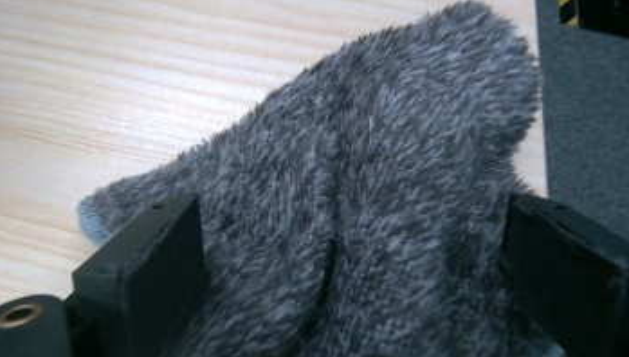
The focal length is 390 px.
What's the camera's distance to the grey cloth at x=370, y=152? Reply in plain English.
10 centimetres, roughly.
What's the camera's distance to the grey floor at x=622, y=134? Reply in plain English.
96 centimetres, roughly.
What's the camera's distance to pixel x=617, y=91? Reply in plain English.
102 centimetres, roughly.
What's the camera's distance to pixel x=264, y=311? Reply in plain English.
9 centimetres, roughly.
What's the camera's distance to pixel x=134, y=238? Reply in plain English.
7 centimetres, roughly.
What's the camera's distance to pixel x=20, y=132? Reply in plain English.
14 centimetres, roughly.
